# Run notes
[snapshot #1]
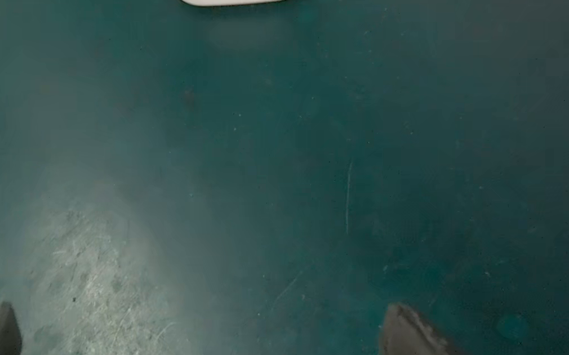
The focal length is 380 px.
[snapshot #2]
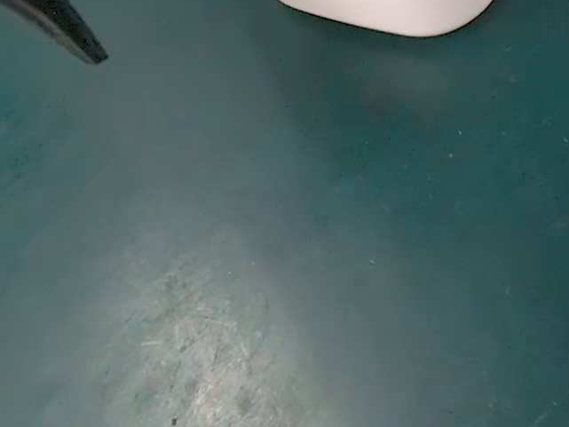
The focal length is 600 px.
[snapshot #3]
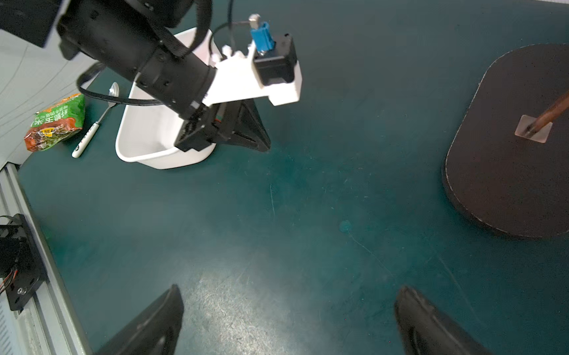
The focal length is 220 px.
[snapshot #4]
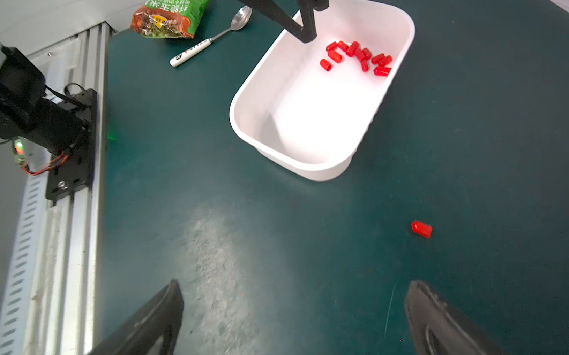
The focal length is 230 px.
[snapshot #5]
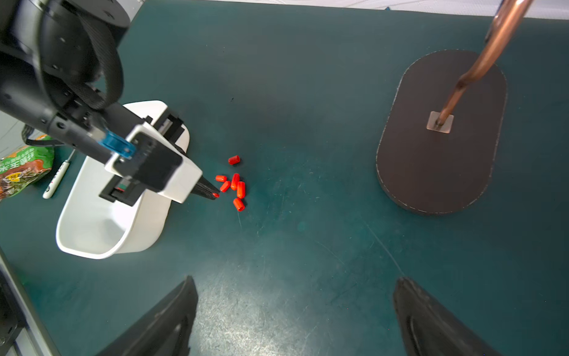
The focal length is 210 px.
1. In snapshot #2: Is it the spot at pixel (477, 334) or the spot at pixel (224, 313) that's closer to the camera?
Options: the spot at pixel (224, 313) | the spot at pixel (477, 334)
the spot at pixel (477, 334)
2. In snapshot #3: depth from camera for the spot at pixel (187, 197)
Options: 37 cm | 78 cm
37 cm
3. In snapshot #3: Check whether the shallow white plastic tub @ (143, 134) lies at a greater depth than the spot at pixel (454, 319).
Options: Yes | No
Yes
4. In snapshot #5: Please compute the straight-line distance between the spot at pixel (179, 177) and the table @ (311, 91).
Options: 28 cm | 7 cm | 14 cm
28 cm
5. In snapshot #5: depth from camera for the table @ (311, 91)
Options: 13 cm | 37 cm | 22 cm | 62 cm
37 cm
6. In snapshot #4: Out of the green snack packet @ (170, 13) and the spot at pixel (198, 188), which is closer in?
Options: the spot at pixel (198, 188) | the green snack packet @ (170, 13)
the spot at pixel (198, 188)
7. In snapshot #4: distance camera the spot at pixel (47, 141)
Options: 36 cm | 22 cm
36 cm
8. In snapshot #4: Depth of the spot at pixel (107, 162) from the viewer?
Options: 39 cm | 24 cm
39 cm
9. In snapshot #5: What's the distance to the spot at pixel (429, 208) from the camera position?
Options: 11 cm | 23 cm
23 cm
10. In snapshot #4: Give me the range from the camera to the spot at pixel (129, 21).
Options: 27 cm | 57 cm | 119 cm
57 cm
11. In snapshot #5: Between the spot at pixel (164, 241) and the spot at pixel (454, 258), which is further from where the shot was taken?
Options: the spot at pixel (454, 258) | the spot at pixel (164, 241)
the spot at pixel (164, 241)
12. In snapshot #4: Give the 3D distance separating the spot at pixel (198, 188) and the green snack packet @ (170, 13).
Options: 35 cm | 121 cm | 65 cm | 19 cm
35 cm
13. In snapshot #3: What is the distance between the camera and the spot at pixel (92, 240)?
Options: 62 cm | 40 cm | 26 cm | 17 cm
40 cm
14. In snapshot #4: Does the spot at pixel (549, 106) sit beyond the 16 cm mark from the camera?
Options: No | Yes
Yes
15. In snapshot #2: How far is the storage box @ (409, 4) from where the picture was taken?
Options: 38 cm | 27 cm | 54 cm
27 cm
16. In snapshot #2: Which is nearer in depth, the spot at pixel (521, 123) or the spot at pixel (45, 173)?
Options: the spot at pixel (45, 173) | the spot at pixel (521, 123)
the spot at pixel (521, 123)
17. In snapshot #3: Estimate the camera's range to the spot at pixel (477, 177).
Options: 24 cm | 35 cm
24 cm
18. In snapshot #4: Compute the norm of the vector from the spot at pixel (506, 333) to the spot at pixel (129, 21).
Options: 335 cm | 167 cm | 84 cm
84 cm
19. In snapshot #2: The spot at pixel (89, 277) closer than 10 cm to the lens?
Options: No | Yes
No
